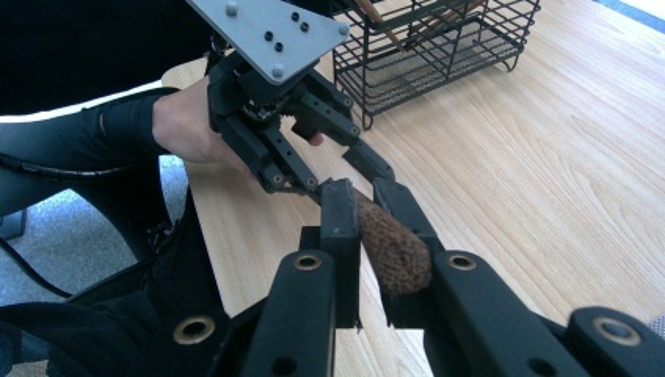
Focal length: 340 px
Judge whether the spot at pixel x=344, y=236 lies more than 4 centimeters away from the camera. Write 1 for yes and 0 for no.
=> 1
